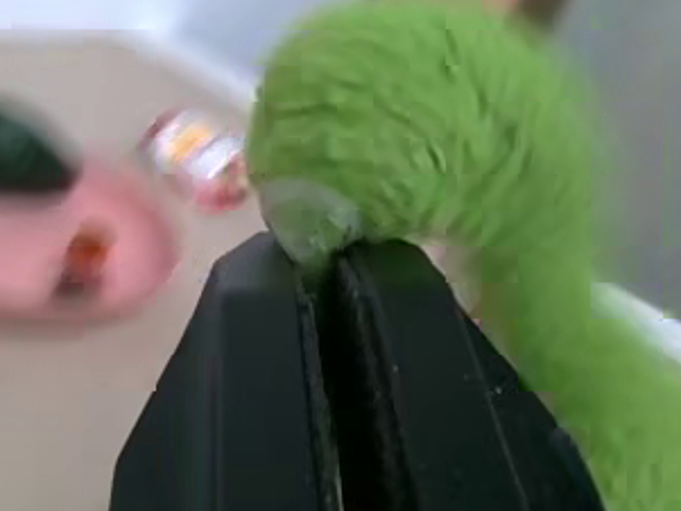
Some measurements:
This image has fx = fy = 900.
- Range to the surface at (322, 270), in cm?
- Close to 9.1 cm.
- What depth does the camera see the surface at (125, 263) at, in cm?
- The camera is 49.6 cm from the surface at (125, 263).
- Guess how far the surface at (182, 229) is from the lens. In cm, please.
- 59.1 cm or so.
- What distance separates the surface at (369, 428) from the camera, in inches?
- About 2.8 in from the camera.
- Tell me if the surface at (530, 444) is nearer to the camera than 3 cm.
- No
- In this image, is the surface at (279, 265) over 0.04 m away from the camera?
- Yes
